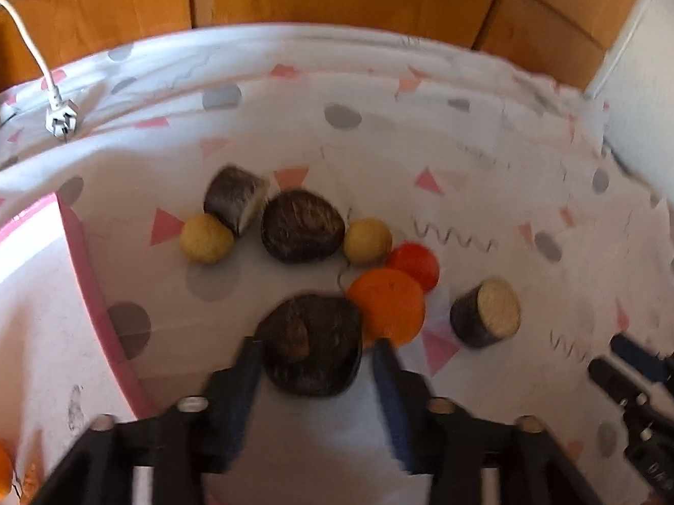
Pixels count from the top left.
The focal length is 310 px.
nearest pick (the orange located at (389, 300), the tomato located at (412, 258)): orange
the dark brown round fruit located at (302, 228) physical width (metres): 0.044
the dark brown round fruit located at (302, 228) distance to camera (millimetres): 157
